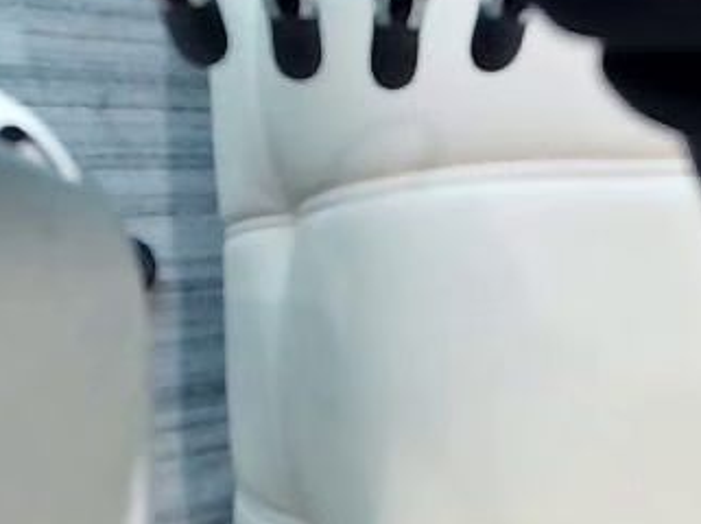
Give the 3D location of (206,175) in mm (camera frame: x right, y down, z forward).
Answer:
(-136, -83, 626)

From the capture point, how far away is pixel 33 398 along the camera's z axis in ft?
0.586

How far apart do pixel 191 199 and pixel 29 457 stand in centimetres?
45.8

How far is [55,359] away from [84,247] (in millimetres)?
33

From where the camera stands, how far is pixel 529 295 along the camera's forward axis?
10.29 inches

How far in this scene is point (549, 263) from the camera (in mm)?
264

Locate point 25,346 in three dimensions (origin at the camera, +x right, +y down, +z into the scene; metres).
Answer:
(-0.082, 0.021, 0.176)

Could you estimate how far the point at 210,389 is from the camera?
614 mm

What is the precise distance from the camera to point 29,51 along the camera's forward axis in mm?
576

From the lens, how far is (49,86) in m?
0.580

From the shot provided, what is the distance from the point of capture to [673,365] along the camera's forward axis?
0.279m

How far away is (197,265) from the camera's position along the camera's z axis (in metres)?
0.617

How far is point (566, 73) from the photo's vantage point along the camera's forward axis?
274 mm

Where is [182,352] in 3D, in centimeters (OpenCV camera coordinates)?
(-14.9, 7.8, 60.8)

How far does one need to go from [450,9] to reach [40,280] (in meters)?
0.187
